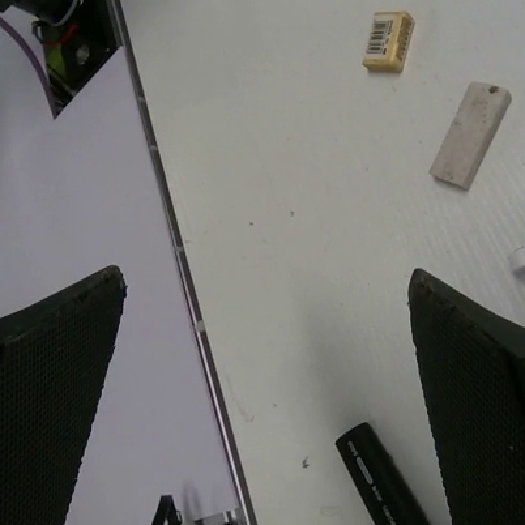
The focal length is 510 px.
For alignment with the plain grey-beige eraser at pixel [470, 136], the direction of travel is right.
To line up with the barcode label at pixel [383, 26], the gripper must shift right.
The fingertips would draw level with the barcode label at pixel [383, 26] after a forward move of 20.1 centimetres.
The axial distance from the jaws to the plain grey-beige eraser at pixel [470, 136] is 12.2 centimetres.
